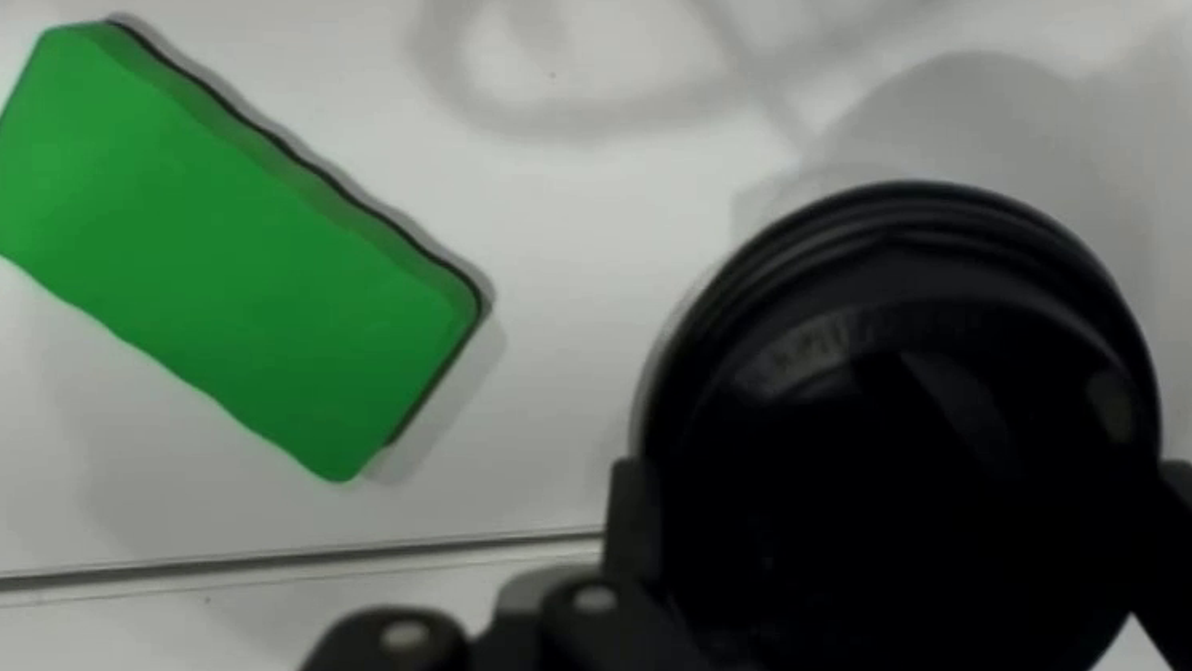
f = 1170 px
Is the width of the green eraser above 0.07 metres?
No

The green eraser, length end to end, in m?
~0.105 metres

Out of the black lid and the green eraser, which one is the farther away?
The green eraser

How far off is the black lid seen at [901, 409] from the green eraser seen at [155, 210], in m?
~0.177 metres

